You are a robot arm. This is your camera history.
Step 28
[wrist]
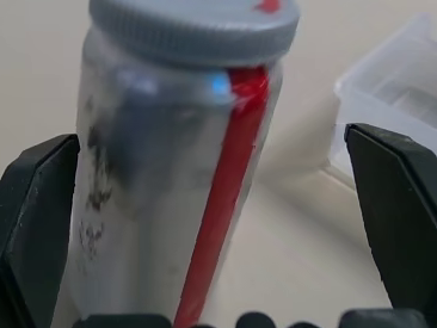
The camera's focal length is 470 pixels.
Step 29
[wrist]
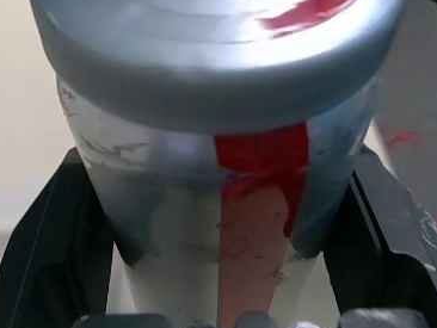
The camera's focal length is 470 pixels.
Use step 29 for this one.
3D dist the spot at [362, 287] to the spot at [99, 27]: 6.5 centimetres.
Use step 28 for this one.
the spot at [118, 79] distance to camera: 9.8 centimetres.
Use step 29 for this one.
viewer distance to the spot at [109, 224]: 9.8 centimetres.
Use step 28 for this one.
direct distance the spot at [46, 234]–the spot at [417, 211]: 7.4 centimetres.
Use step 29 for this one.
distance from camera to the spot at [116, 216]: 8.6 centimetres.
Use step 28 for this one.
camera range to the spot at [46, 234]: 9.6 centimetres.
